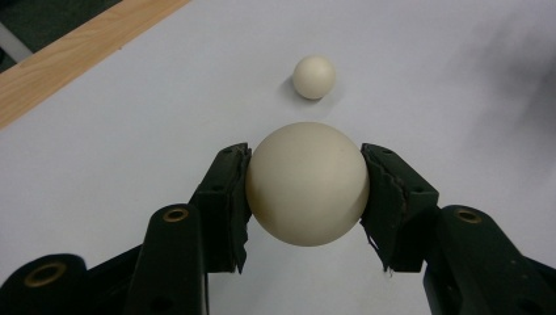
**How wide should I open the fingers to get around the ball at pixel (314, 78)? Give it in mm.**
38 millimetres.

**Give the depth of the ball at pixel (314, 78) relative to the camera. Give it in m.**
0.253 metres.

